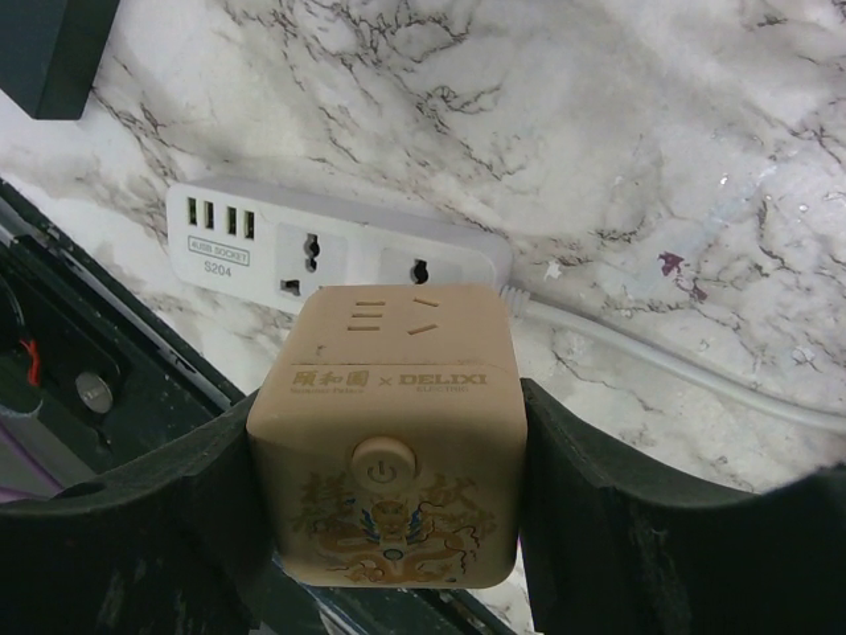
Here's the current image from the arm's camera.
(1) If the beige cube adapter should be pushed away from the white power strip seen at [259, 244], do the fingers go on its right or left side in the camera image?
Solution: Left
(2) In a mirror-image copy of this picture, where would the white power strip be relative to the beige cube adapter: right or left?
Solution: Right
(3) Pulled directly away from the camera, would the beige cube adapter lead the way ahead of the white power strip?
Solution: No
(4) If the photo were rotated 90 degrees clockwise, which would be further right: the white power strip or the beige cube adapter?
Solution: The white power strip
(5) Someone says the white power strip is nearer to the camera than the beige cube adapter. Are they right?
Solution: No
